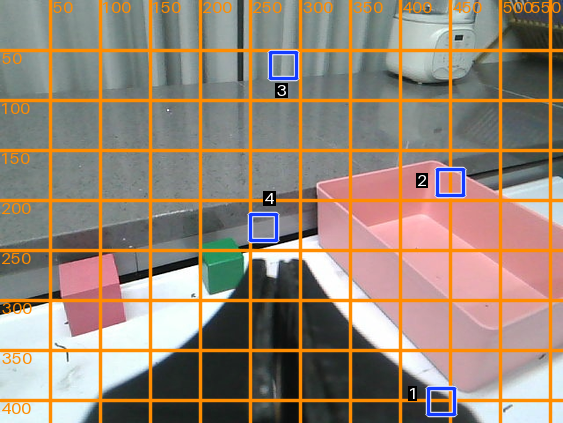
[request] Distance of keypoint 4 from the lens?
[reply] 63.7cm
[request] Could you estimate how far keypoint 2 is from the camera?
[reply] 70.4cm
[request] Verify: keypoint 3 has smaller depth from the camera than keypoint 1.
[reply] no
